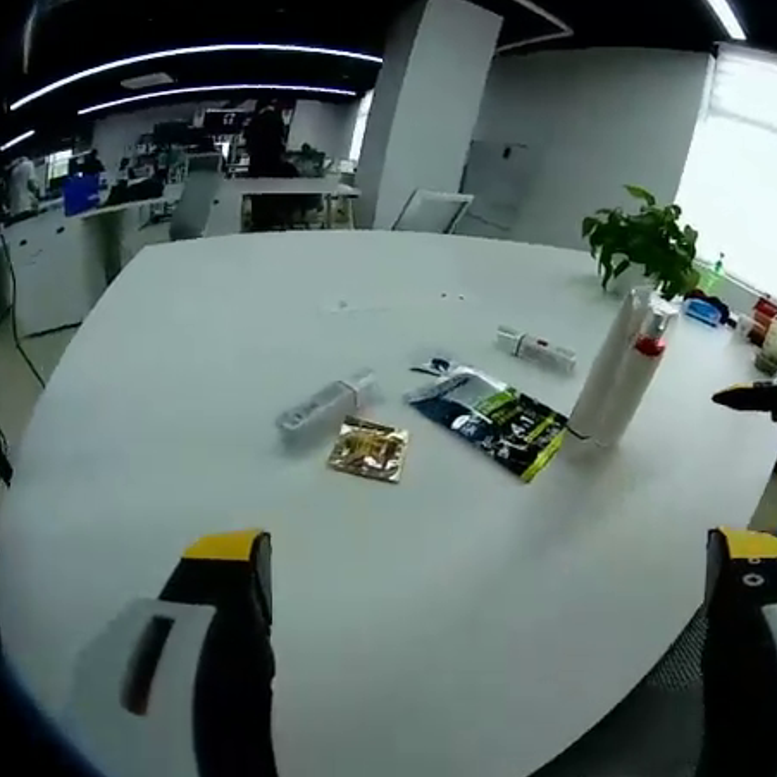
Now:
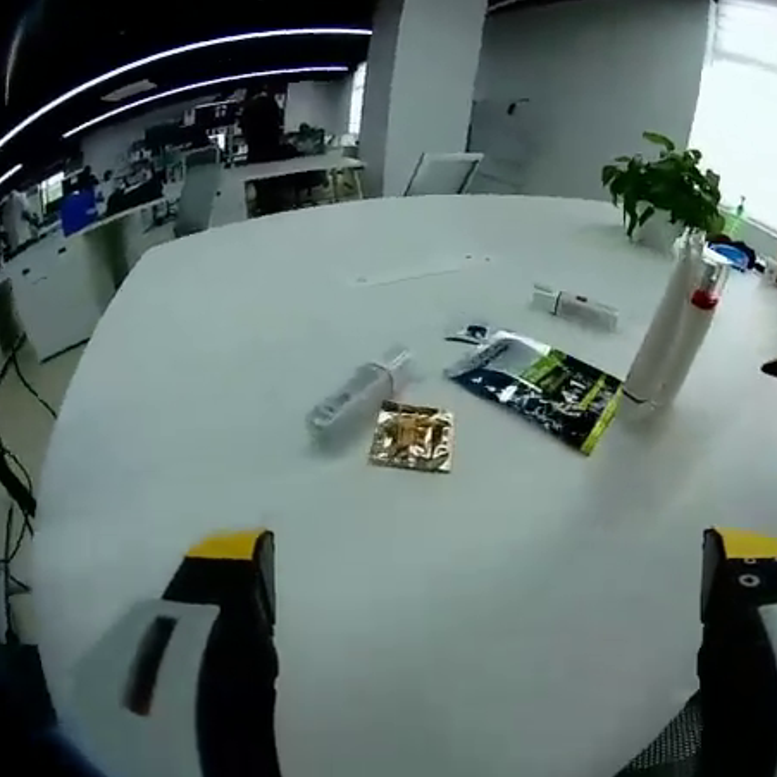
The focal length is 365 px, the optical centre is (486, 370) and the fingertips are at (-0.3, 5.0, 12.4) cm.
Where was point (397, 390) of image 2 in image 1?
[360, 407]
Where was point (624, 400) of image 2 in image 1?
[568, 436]
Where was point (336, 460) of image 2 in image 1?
[298, 463]
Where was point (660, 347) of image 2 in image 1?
[602, 388]
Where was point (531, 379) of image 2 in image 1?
[484, 411]
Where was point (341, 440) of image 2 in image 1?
[305, 443]
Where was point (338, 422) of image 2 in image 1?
[304, 428]
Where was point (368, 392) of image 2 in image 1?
[335, 403]
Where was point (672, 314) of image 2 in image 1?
[613, 358]
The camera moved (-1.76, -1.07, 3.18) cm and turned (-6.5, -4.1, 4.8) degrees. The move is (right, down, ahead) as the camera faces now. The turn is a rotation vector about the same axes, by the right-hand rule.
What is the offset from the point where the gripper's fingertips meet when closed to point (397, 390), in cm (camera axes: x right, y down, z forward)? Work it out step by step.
Same point in image 1: (360, 407)
Lens distortion: too large to triangulate
Estimated depth: about 32.8 cm
Right of the camera: about -8.3 cm
Down from the camera: about 1.8 cm
Offset = (right, down, depth) - fingertips = (-8.3, 1.8, 32.8) - (-0.3, 5.0, 12.4) = (-8.0, -3.2, 20.4) cm
Would the fingertips close on that exact spot? no
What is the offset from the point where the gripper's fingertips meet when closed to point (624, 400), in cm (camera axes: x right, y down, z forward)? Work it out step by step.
Same point in image 1: (568, 436)
Lens distortion: too large to triangulate
Estimated depth: about 31.7 cm
Right of the camera: about 12.6 cm
Down from the camera: about 2.7 cm
Offset = (right, down, depth) - fingertips = (12.6, 2.7, 31.7) - (-0.3, 5.0, 12.4) = (12.9, -2.3, 19.3) cm
Would the fingertips close on that exact spot? no
